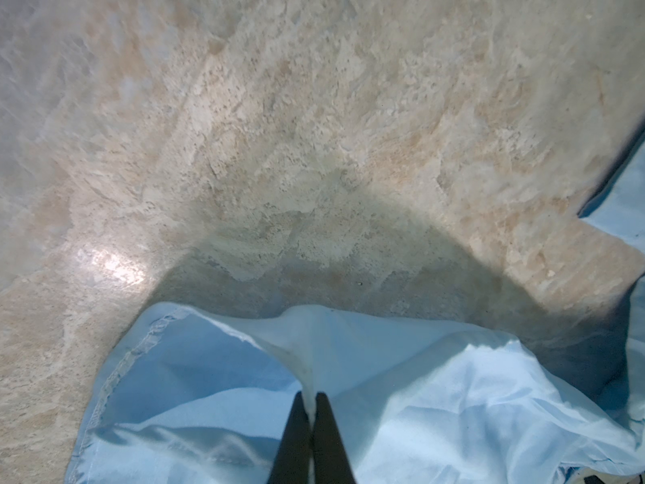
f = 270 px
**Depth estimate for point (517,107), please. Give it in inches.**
6.1 in

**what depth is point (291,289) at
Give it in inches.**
6.4 in

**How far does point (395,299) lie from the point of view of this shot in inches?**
7.5 in

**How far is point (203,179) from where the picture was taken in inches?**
4.9 in

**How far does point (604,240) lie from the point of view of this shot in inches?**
8.9 in

